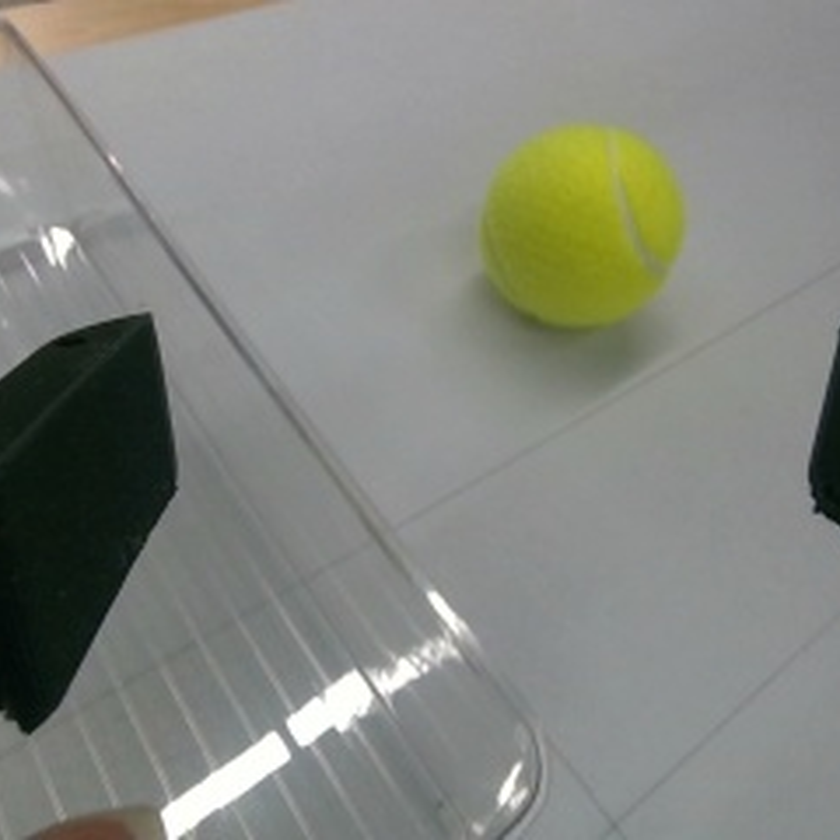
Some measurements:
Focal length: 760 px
Prompt: With the wrist camera held in place, toward which side should the ball @ <586, 222> be moved to centre it horizontally in the image?
Response: left

Prompt: Is the width of the ball @ <586, 222> too great for fingers that open to 100 millimetres? (Y/N)
Response: N

